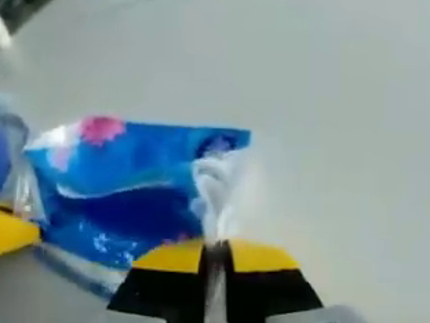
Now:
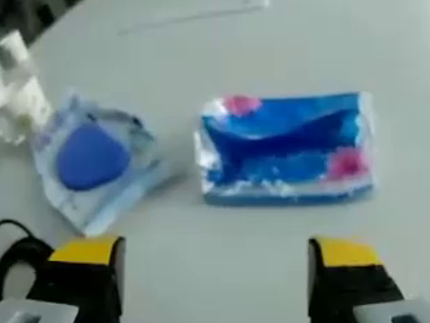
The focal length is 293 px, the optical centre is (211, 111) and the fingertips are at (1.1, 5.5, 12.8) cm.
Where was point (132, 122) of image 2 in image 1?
[24, 133]
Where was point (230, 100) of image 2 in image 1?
[89, 122]
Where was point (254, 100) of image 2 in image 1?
[118, 123]
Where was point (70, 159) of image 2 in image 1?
out of view
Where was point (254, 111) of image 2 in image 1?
[109, 142]
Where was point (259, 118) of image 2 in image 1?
[109, 155]
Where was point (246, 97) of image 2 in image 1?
[110, 118]
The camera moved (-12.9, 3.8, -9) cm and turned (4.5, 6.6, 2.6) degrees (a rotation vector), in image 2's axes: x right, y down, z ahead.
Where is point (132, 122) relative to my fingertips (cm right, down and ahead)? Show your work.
In image 1: (24, 133)
Lens distortion: too large to triangulate
Estimated depth ≈ 31.6 cm
Right of the camera ≈ -8.7 cm
Down from the camera ≈ 1.2 cm
Offset = (right, down, depth) - fingertips = (-8.7, 1.2, 31.6) - (1.1, 5.5, 12.8) = (-9.8, -4.3, 18.8) cm
Between the fingers? no
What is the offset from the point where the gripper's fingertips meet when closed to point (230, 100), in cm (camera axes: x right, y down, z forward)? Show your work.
In image 1: (89, 122)
Lens distortion: small
With the camera's turn undone = (89, 122) rotated by (-4.5, -6.6, -2.6) degrees = (47, 153)
Disparity in x = 47 - 230 = -183 px
Pixels from centre = 47 - 211 = -164 px
Depth = (focal length · move right - pixels from centre · move ahead) / disparity = (293 · (-12.9) - (-164) · (-9)) / (-183) = (-3779.7 - 1476) / (-183) = -5255.7 / (-183) = 28.7 cm
Right of the camera = (x - centre x) · depth / focal length = (230 - 211) · 28.7 / 293 = 1.9 cm
Down from the camera = (y - centre y) · depth / focal length = (100 - 111) · 28.7 / 293 = -1.1 cm
Offset = (right, down, depth) - fingertips = (1.9, -1.1, 28.7) - (1.1, 5.5, 12.8) = (0.8, -6.6, 15.9) cm
Between the fingers? no
